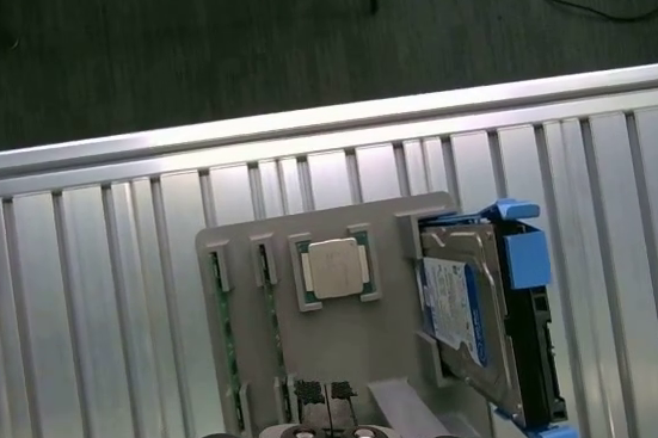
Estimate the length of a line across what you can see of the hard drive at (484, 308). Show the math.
Actual span ≈ 10.5 cm
Opposite edges: (475, 215), (495, 406)
Span in pixels = √((495 − 475)² + (406 − 215)²) = 192 px
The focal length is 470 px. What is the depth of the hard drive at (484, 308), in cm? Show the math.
Depth = focal length × actual span / span in pixels = 470 × 10.5 / 192 = 25.7 cm
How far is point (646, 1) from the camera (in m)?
1.298
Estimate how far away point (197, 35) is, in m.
1.227
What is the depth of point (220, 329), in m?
0.370
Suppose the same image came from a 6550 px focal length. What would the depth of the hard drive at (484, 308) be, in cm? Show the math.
Depth = focal length × actual span / span in pixels = 6550 × 10.5 / 192 = 358.2 cm
